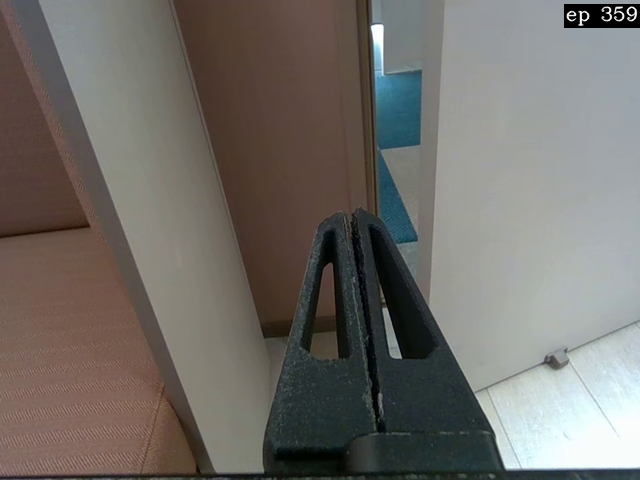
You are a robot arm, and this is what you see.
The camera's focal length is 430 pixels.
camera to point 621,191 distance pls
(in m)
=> ~0.708 metres
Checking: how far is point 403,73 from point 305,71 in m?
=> ~1.949 metres
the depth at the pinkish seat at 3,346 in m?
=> ~0.556 metres
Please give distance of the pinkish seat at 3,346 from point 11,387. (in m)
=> ~0.086 metres
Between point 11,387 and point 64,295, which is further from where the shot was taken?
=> Point 64,295
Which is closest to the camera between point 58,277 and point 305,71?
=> Point 58,277
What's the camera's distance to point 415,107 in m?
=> ~2.186 metres
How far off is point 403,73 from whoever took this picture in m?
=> ~2.549 metres
